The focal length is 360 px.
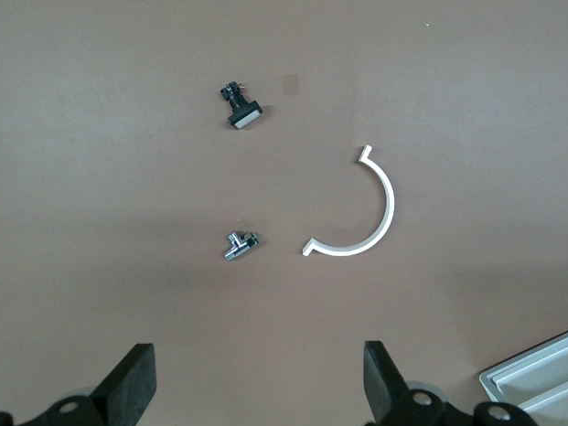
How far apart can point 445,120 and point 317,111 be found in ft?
0.632

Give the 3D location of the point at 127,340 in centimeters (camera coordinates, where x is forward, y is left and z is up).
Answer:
(61.3, 27.3, -22.3)

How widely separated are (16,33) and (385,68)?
568mm

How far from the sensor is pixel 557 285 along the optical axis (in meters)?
0.558

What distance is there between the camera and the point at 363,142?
543mm

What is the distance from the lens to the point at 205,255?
0.583 meters

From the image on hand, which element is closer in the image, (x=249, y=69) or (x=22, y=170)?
(x=249, y=69)

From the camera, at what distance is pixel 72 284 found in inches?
23.76

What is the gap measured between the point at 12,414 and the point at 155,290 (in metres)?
0.372

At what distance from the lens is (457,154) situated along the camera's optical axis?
538 millimetres

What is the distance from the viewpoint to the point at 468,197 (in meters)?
0.546

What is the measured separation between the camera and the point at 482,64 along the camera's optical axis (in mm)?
517

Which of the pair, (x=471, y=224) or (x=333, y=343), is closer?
(x=471, y=224)

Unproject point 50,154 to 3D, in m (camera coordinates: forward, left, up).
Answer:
(0.571, 0.379, 0.096)

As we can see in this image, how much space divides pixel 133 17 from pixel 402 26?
40.2 cm

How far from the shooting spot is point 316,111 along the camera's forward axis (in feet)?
1.770

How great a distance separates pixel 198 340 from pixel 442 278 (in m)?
0.419

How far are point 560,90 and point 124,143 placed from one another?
26.09 inches

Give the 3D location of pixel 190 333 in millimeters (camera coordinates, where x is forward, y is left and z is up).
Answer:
(605, 160, -207)

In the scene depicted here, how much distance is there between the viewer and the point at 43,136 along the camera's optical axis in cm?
56.8

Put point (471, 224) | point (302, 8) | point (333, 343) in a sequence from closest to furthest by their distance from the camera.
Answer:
point (302, 8)
point (471, 224)
point (333, 343)

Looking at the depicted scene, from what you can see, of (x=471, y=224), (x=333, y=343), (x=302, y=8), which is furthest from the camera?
(x=333, y=343)

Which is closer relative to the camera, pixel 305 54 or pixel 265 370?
pixel 305 54
